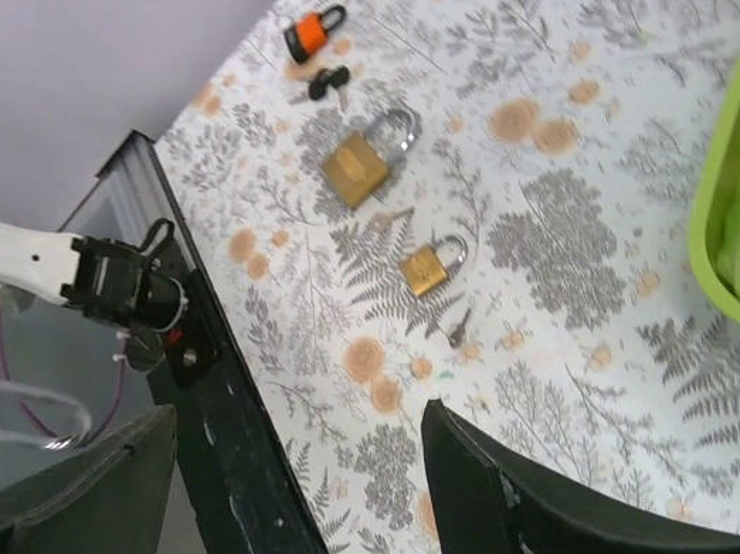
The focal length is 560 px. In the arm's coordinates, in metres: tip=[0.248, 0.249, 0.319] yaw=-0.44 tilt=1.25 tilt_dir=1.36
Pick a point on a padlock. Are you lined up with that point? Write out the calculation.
Padlock: at (356, 169)
Where the gripper would land, going straight down: (555, 481)
Error right in the image ≈ -0.136 m
Error up in the image ≈ 0.294 m
Image right, in the arm's axes = (cos(yaw), sin(yaw)) = (cos(-0.44), sin(-0.44)) = (0.905, -0.426)
Image up, in the arm's axes = (-sin(yaw), cos(yaw)) = (0.426, 0.905)
Move = error right × image right + error up × image up = -0.136 × (0.905, -0.426) + 0.294 × (0.426, 0.905) = (0.002, 0.324) m
New position = tip + move = (0.248, 0.249) + (0.002, 0.324) = (0.250, 0.573) m
Length of the move = √(0.002² + 0.324²) = 0.324 m
Lined up (within 0.02 m)? 0.324 ≥ 0.02, so no
